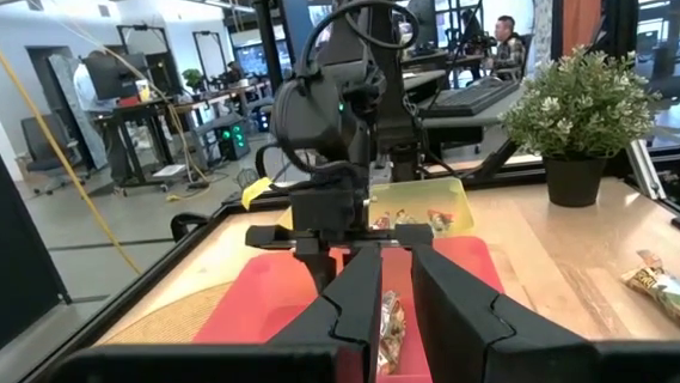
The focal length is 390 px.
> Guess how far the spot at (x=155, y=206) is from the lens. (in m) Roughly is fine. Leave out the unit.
3.9
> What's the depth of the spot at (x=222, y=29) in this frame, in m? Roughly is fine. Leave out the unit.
5.3
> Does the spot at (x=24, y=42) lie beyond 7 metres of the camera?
nope
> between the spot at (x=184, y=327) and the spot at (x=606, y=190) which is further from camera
spot at (x=606, y=190)
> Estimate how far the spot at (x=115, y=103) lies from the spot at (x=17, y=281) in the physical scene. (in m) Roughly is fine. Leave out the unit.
2.5
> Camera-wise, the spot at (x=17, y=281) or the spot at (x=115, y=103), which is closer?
spot at (x=17, y=281)
